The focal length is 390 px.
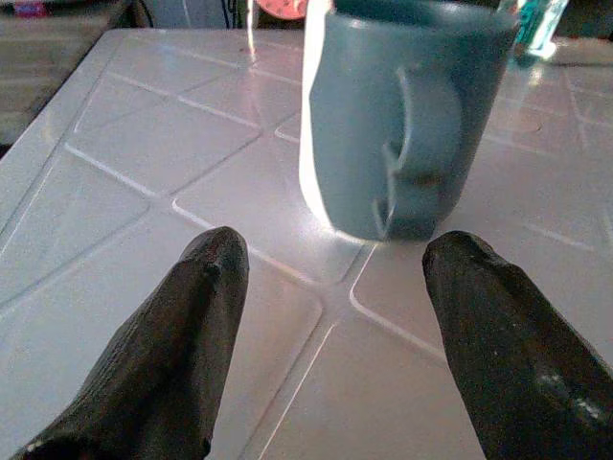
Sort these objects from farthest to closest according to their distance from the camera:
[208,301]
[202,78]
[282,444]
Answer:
[202,78] → [282,444] → [208,301]

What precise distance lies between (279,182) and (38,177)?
0.437ft

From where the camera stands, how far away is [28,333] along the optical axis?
13.3cm

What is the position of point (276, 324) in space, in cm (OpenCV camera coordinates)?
(-1.1, 3.5, 13.9)

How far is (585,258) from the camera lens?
0.590ft

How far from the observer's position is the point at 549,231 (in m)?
0.194

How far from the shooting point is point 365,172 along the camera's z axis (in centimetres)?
14.4

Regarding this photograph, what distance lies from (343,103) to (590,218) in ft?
0.517

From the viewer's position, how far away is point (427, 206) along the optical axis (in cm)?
12.9

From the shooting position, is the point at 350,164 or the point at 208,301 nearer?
the point at 208,301

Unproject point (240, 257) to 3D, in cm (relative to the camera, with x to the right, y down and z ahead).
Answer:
(-1.6, 0.8, 9.7)

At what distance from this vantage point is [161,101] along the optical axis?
307 millimetres

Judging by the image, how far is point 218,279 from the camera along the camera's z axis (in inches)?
2.95

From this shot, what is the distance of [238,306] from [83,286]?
9.1cm

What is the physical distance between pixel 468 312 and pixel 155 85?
334mm

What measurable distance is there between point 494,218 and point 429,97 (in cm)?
10.8

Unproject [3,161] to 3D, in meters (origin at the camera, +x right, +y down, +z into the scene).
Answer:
(-0.178, -0.038, 0.228)

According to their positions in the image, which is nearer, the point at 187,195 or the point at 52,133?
the point at 187,195

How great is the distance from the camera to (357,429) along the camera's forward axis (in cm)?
10.8

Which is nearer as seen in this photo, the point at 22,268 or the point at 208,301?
the point at 208,301

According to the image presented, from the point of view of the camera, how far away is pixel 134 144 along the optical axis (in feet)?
0.814

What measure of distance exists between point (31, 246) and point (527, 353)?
0.622 feet

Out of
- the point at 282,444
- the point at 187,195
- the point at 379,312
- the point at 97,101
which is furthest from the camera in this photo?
the point at 97,101
